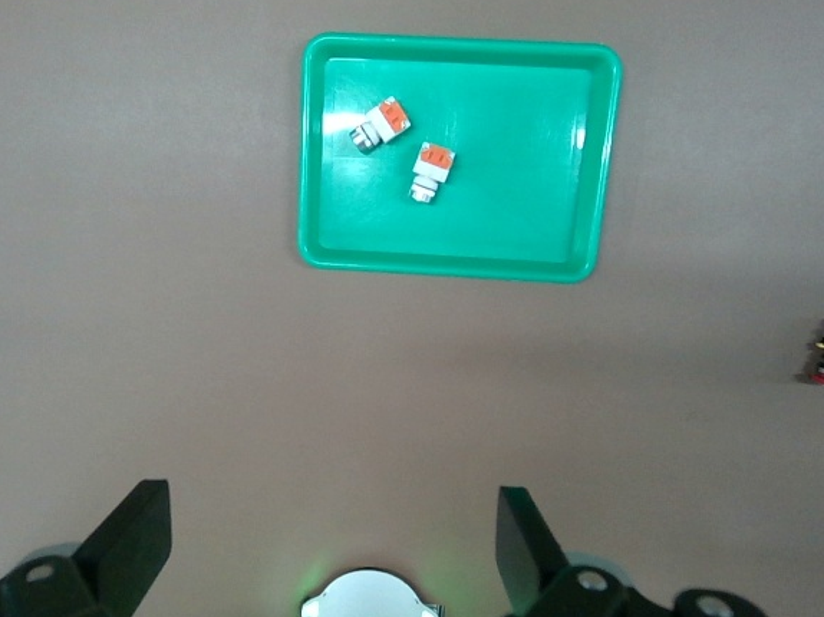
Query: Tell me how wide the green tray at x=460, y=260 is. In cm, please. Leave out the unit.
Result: 34.0
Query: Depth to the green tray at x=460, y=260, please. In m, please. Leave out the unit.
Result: 0.652
